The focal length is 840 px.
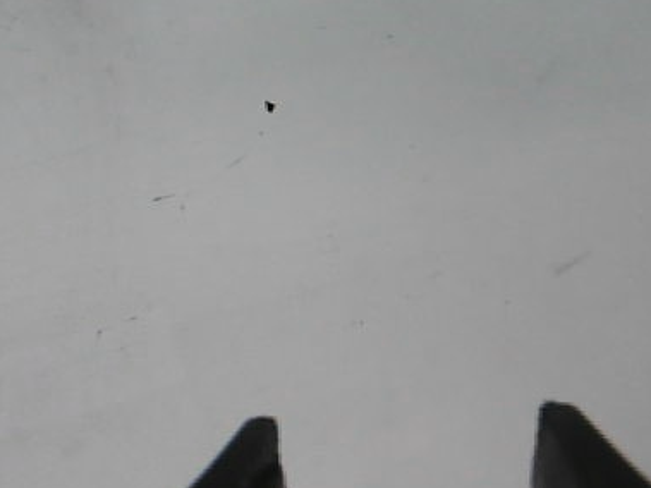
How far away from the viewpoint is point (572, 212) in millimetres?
326

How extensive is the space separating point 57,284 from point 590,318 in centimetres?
20.0

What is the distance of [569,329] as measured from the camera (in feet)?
1.013

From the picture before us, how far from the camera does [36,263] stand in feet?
1.089

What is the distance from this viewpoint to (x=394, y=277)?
32.1cm

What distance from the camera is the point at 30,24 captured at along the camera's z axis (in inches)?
14.67

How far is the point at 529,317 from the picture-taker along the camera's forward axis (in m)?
0.312

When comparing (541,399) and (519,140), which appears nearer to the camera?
(541,399)

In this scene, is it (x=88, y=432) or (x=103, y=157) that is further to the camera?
(x=103, y=157)

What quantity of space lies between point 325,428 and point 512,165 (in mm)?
128

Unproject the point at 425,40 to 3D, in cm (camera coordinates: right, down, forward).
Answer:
(4.3, -8.7, 36.0)

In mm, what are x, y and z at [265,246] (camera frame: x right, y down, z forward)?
(-23, 1, 329)

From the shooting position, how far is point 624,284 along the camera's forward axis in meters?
0.313

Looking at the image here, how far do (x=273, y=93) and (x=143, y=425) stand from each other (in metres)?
0.141

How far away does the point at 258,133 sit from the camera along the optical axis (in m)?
0.347

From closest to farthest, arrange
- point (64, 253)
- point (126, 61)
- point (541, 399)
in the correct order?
point (541, 399) < point (64, 253) < point (126, 61)

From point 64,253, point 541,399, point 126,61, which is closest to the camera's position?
point 541,399

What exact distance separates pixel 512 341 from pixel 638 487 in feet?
0.735

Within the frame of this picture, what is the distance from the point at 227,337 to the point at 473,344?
9.1cm

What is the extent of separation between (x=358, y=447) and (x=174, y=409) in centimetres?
6.7

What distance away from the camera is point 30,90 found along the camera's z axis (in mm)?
361

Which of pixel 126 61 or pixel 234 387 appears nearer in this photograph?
pixel 234 387

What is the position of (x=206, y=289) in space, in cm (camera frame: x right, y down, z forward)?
(-4.4, 1.7, 32.4)
